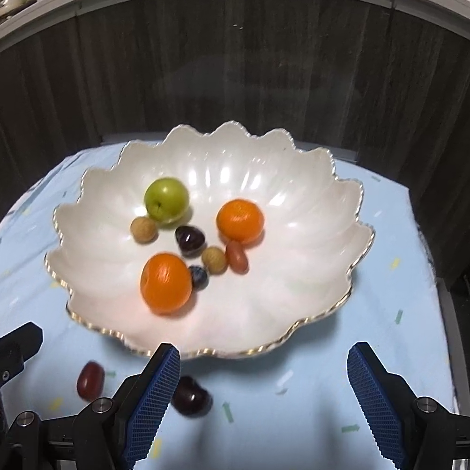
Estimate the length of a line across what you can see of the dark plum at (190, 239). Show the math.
Physical size: about 3.0 cm
Edges: (184, 225), (198, 254)
Size in the image = sqrt((198 - 184)^2 + (254 - 225)^2) = 32 px
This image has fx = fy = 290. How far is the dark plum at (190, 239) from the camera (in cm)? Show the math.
Depth = focal length * physical size / size in the image = 290 * 3.0 / 32 = 27.2 cm
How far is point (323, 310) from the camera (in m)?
0.181
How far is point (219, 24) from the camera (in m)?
0.358
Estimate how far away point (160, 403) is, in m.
0.091
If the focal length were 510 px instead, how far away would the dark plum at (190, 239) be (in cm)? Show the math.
Depth = focal length * physical size / size in the image = 510 * 3.0 / 32 = 47.8 cm
